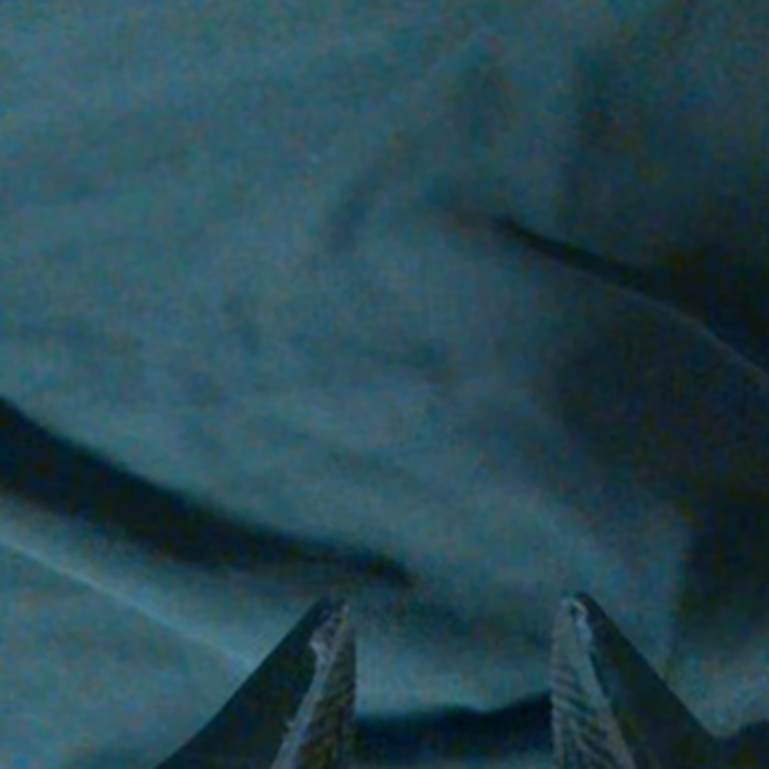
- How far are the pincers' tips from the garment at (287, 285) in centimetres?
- 10.6 cm, roughly.
